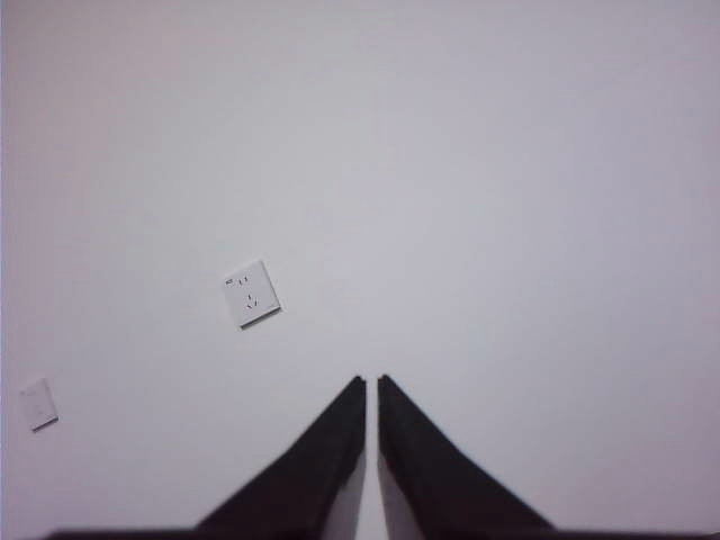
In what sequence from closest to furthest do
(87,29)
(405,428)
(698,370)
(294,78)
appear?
(405,428), (698,370), (294,78), (87,29)

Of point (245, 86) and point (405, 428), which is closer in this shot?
point (405, 428)

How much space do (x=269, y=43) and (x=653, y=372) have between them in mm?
744

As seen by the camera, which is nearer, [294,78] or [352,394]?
[352,394]

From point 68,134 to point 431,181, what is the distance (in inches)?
25.74

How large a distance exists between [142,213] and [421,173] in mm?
473

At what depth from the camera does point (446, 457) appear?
0.08 meters

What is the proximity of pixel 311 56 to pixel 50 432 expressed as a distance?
2.502 feet

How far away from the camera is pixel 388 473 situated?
93mm

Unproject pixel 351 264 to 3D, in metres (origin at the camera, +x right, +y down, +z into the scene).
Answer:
(-0.027, -0.005, 0.752)

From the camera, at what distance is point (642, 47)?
0.67 m

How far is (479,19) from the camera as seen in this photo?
29.50 inches

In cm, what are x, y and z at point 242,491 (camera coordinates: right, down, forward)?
(-1.8, 3.2, 7.3)

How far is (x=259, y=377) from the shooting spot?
0.78m

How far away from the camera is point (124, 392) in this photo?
2.765 ft

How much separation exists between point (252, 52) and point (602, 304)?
661 mm

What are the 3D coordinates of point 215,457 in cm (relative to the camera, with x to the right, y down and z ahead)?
(-23.9, 29.3, 79.2)

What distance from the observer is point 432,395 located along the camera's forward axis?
69.7cm

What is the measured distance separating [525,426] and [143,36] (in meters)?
0.89

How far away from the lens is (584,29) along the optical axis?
2.297 ft

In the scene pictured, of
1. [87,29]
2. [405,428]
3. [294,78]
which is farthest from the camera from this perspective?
[87,29]

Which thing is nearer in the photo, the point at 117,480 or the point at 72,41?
the point at 117,480

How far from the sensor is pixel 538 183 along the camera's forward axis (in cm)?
68.4
